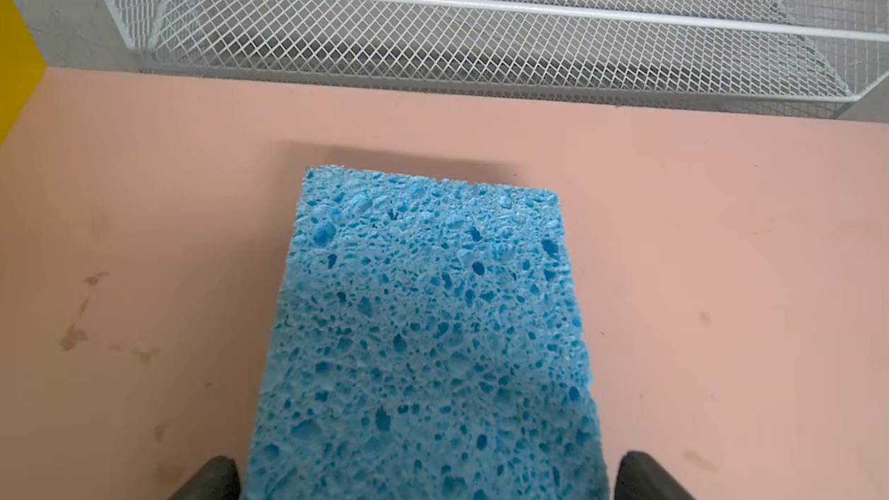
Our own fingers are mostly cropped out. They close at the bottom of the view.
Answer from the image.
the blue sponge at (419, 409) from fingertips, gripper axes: 0cm left, 2cm up, 0cm forward.
